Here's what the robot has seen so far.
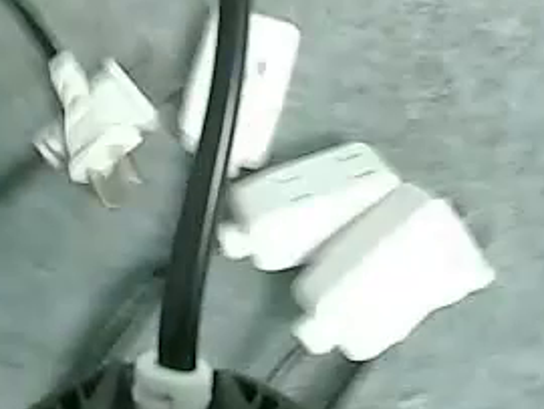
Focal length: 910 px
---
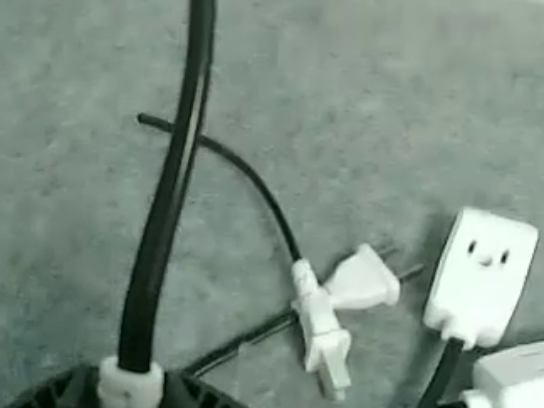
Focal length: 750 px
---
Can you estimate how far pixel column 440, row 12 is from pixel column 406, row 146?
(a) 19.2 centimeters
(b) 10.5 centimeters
(b)
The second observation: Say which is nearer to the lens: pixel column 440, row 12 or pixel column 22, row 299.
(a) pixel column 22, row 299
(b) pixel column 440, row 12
(a)
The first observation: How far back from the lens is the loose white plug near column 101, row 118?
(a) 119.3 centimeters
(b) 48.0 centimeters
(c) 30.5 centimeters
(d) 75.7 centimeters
(c)
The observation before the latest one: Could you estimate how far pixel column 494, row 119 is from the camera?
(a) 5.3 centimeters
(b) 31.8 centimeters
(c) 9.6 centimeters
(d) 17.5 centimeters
(b)
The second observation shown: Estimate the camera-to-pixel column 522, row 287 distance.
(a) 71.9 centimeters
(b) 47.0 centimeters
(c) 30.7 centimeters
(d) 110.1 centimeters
(c)
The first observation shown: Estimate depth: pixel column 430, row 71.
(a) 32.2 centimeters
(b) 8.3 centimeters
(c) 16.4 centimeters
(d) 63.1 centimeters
(a)
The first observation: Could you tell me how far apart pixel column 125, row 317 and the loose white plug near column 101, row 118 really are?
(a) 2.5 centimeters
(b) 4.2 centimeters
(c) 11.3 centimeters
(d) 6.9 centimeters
(d)
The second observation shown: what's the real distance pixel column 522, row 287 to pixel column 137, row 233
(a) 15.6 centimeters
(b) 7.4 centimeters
(a)
